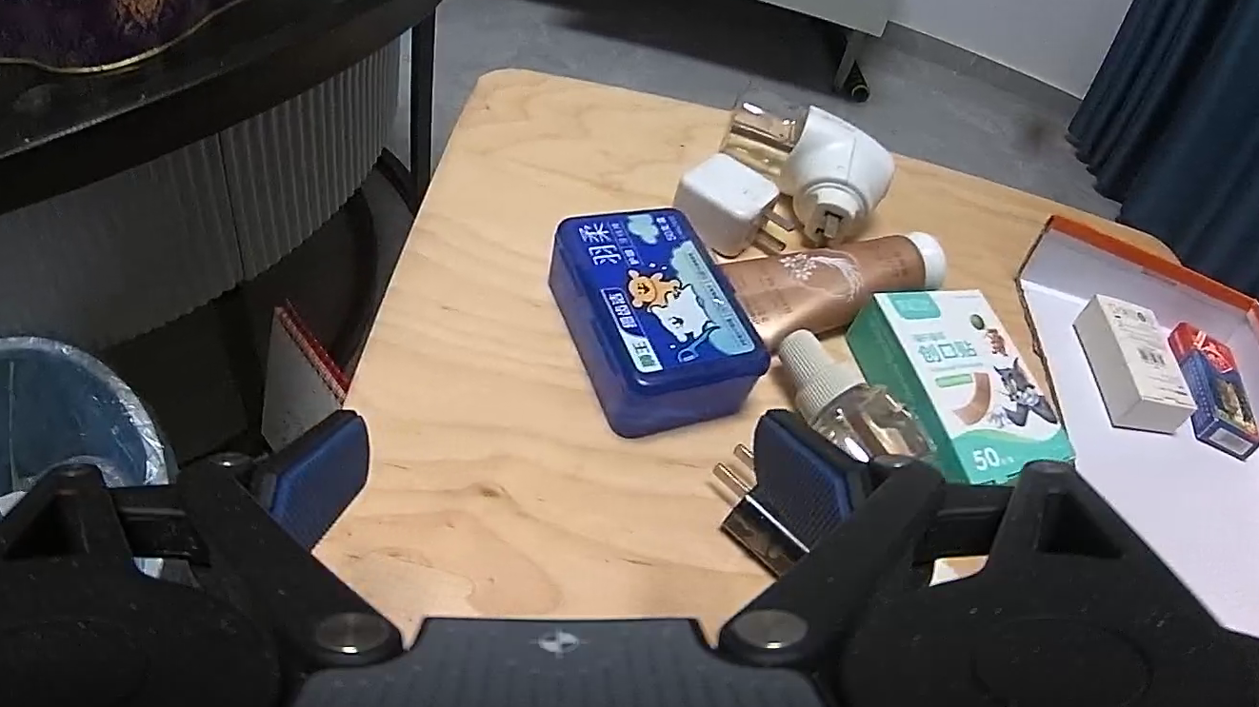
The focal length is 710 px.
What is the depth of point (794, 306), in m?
0.293
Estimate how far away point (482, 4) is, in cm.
136.1
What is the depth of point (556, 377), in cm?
26.7
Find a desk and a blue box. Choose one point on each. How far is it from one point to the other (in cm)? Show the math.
Desk: at (490, 228), depth ≈ 32.2 cm
Blue box: at (654, 333), depth ≈ 24.8 cm
Difference across the image ≈ 7.7 cm
Depth difference = 32.2 - 24.8 = 7.4 cm
Total distance = √(difference across the image² + depth difference²) = √(7.7² + 7.4²) = 10.7 cm
